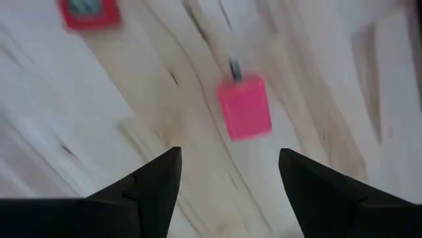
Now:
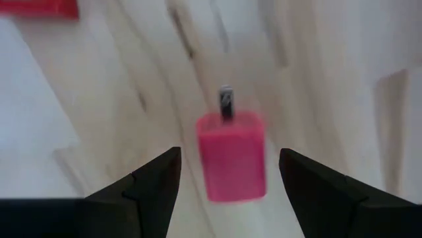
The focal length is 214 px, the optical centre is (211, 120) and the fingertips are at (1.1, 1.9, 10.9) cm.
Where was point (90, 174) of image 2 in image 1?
[145, 138]
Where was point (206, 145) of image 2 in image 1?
[224, 101]
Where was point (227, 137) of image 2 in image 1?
[239, 93]
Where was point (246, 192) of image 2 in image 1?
[258, 128]
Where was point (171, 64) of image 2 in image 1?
[191, 47]
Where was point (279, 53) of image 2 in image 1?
[271, 26]
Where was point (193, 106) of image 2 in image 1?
[211, 75]
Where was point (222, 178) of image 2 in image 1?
[239, 122]
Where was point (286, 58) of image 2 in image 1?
[276, 29]
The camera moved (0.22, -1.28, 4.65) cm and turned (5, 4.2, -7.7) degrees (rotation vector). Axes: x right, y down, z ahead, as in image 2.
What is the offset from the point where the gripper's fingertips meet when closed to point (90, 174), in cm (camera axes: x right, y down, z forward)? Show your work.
Match in image 1: (145, 138)
Lens distortion: small
Corrected for the turn = (145, 138) rotated by (-5, -4.2, 7.7) degrees = (124, 147)
Disparity in x = 124 − 90 = 34 px
Pixels from centre = 124 − 211 = -87 px
Depth = (focal length × move right − pixels from centre × move ahead) ÷ disparity = (214 × 0.22 − (-87) × 4.65) ÷ 34 = (47.08 − (-404.55)) ÷ 34 = 451.63 ÷ 34 = 13.3 cm
Right of the camera = (x − centre x) × depth ÷ focal length = (90 − 211) × 13.3 ÷ 214 = -7.5 cm
Down from the camera = (y − centre y) × depth ÷ focal length = (174 − 120) × 13.3 ÷ 214 = 3.4 cm
From the fingertips = (right, down, depth) − fingertips = (-7.5, 3.4, 13.3) − (1.1, 1.9, 10.9) = (-8.6, 1.5, 2.4) cm
Would the fingertips close on that exact spot? no
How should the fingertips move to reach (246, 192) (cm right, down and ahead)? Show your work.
Match in image 1: (258, 128)
Lens distortion: small
Corrected for the turn = (258, 128) rotated by (-5, -4.2, 7.7) degrees = (239, 152)
Disparity in y = 152 − 192 = -40 px
Pixels from centre = 152 − 120 = 32 px
Depth = (focal length × move down − pixels from centre × move ahead) ÷ disparity = (214 × (-1.28) − 32 × 4.65) ÷ (-40) = (-273.92 − 148.8) ÷ (-40) = -422.72 ÷ (-40) = 10.6 cm
Right of the camera = (x − centre x) × depth ÷ focal length = (246 − 211) × 10.6 ÷ 214 = 1.7 cm
Down from the camera = (y − centre y) × depth ÷ focal length = (192 − 120) × 10.6 ÷ 214 = 3.6 cm
From the fingertips = (right, down, depth) − fingertips = (1.7, 3.6, 10.6) − (1.1, 1.9, 10.9) = (0.6, 1.7, -0.3) cm
Would the fingertips close on that exact spot? maybe
